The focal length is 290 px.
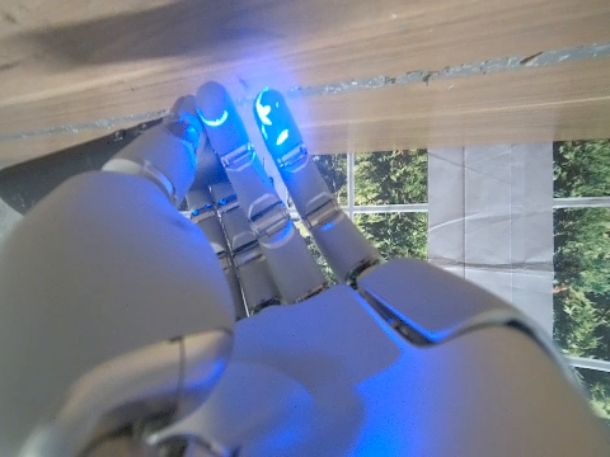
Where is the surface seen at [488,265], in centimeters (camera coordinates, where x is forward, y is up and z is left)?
(46.5, -5.1, -26.2)

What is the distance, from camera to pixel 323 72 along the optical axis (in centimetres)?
21.8

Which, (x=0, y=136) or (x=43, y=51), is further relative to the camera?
(x=0, y=136)

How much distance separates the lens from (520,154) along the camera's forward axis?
0.46 metres

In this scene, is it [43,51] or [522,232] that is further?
[522,232]

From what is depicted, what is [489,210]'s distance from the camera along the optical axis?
1.527 feet

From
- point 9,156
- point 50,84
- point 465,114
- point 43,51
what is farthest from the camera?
point 9,156

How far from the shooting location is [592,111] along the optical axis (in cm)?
32.9

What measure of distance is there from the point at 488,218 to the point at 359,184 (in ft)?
0.62

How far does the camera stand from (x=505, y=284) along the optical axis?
46.0 cm

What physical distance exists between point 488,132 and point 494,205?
113 millimetres

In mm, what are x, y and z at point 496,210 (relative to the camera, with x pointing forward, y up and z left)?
(464, 24, -271)

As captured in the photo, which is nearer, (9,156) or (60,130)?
(60,130)

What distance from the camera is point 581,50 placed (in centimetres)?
20.7

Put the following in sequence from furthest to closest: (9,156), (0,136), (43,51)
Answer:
(9,156)
(0,136)
(43,51)

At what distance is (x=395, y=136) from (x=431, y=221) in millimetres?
148

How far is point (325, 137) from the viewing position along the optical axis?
40.3cm

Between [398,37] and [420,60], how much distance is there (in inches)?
1.42

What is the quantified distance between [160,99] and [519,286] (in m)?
0.52

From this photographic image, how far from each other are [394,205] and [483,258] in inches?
5.57

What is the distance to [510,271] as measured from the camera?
460 millimetres

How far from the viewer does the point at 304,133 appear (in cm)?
37.9

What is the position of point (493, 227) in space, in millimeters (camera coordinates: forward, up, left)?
(464, 0, -268)
